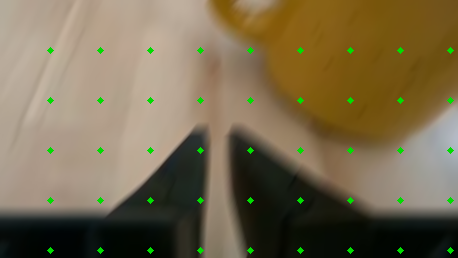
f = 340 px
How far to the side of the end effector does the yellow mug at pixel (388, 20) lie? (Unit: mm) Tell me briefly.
Around 60 millimetres to the right.
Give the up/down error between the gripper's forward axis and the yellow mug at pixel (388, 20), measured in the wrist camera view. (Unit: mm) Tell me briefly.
36 millimetres up in the tool frame.
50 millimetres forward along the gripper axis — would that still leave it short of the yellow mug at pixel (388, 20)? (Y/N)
N
